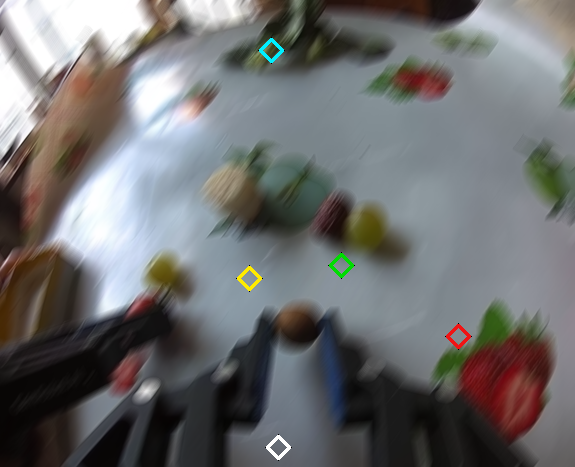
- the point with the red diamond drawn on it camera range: 104 millimetres
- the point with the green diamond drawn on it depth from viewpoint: 149 millimetres
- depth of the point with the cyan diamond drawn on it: 242 millimetres
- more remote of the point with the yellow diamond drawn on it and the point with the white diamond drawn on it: The point with the yellow diamond drawn on it
